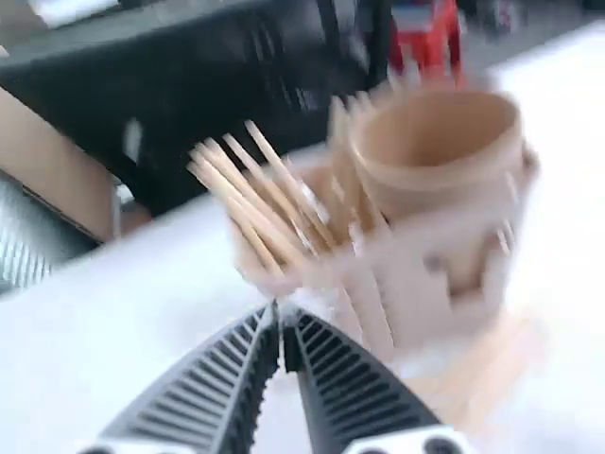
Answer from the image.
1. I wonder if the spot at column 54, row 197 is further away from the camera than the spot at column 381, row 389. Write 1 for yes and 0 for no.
1
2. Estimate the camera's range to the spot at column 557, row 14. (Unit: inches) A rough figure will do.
Depth: 69 inches.
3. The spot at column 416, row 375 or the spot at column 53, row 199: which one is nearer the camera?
Closer: the spot at column 416, row 375
